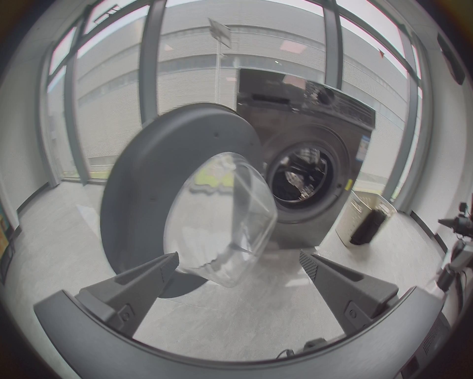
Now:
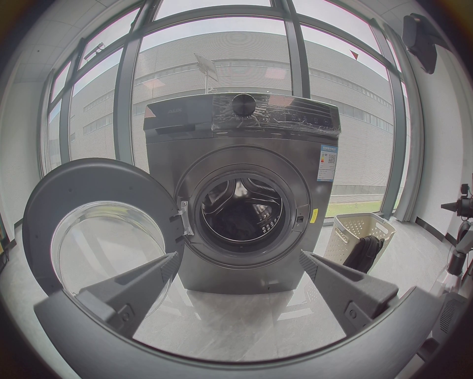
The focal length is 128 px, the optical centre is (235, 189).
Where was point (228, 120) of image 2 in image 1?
[314, 104]
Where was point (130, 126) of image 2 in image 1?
[156, 89]
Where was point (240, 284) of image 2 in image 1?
[282, 238]
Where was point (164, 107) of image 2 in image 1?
[261, 76]
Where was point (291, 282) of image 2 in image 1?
[318, 239]
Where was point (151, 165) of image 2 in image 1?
hidden
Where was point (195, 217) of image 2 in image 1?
[269, 178]
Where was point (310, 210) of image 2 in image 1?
[346, 179]
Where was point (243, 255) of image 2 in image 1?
[294, 211]
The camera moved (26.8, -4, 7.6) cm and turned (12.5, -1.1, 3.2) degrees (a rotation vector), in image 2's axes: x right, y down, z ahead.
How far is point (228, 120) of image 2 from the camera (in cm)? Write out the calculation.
In image 1: (314, 104)
Lens distortion: too large to triangulate
Depth by eye ≈ 29.9 cm
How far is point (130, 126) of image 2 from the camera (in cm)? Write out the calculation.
In image 1: (156, 89)
Lens distortion: too large to triangulate
Depth by eye ≈ 88.6 cm
